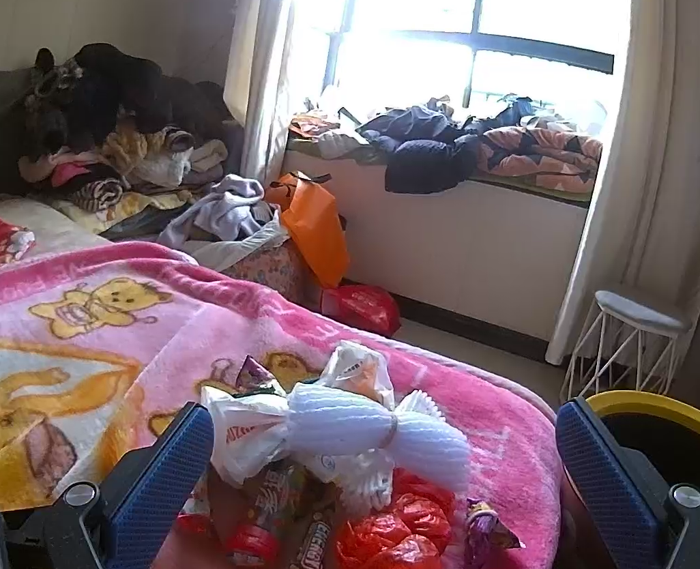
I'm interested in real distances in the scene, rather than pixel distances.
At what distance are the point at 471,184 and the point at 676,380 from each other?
111.3cm

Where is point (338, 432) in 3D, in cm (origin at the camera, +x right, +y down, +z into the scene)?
(-0.8, 9.7, 26.5)

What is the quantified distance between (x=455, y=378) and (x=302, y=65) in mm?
1934

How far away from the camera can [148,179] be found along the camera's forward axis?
1.591 meters

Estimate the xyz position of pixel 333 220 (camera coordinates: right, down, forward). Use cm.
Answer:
(-6.8, -25.6, 167.2)

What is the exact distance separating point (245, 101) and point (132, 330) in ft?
5.408

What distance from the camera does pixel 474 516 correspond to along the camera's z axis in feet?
0.842

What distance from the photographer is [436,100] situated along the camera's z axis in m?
1.835

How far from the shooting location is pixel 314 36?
2.072m

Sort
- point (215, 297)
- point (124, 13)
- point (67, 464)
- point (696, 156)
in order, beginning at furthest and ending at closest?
point (124, 13), point (696, 156), point (215, 297), point (67, 464)

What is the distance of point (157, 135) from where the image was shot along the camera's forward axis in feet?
5.044

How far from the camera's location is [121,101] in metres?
1.424

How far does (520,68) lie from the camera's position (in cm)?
193.5

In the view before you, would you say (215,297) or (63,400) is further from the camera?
(215,297)

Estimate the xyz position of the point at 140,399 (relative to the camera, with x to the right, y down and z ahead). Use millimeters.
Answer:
(-187, 99, 329)

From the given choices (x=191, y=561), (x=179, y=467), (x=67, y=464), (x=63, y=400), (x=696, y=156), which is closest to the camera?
(x=179, y=467)

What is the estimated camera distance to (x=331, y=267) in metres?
1.701

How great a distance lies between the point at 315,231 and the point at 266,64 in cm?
84.4

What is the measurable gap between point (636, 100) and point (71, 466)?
152.9 centimetres

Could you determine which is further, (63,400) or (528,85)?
(528,85)

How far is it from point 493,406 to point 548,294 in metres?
1.225

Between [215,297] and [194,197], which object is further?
[194,197]

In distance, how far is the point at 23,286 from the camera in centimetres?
55.9
